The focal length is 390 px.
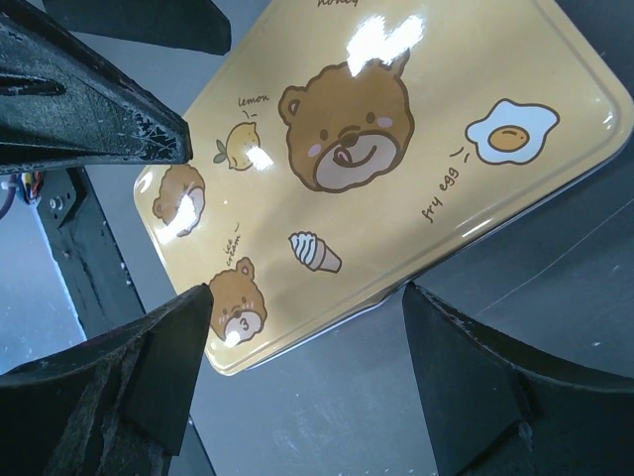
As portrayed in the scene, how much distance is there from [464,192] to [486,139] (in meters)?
0.017

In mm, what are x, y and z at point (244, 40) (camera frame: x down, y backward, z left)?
(-82, -157, 30)

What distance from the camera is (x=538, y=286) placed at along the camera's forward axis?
0.160 metres

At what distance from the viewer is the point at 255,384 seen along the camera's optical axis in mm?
274

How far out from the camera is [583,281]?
5.91 inches

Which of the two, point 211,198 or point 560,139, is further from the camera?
point 211,198

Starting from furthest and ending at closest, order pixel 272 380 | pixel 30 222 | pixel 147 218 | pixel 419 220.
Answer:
pixel 30 222 > pixel 272 380 > pixel 147 218 > pixel 419 220

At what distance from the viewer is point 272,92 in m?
0.153

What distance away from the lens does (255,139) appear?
16.1cm

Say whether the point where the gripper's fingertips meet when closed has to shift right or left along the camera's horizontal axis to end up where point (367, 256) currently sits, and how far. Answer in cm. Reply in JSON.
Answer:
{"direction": "right", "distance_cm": 2.2}

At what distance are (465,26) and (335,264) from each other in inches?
3.45

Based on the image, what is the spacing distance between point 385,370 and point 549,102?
0.153 m

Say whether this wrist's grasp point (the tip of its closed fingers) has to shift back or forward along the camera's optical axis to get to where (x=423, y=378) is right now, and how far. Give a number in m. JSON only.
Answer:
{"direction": "back", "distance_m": 0.026}

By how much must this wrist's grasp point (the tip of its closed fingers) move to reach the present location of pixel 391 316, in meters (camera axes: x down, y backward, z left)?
(0.019, -0.054, -0.043)

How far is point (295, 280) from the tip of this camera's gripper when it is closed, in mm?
11

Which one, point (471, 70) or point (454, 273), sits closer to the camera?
point (471, 70)

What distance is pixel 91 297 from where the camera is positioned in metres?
0.384

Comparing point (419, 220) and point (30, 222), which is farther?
point (30, 222)

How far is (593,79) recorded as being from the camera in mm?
100

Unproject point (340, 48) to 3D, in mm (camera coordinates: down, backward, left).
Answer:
(-68, -136, -8)

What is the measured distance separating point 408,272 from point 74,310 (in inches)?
16.04

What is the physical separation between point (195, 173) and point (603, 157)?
15.5cm

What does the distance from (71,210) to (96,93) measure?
333 millimetres

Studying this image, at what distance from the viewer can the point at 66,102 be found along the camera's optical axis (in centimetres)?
10.2

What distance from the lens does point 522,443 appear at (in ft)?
0.218

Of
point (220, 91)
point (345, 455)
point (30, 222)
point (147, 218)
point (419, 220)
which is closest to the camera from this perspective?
point (419, 220)

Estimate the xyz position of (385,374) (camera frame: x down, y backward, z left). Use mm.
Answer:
(72, -210, -37)
